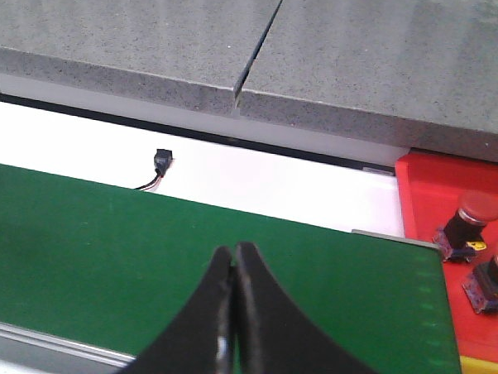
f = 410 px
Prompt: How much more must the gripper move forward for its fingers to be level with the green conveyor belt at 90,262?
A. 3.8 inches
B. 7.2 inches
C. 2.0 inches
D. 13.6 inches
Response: B. 7.2 inches

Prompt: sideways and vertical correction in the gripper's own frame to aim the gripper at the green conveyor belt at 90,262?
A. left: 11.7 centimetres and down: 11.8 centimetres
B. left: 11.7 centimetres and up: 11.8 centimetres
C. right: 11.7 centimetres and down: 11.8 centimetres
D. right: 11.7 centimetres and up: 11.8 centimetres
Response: A. left: 11.7 centimetres and down: 11.8 centimetres

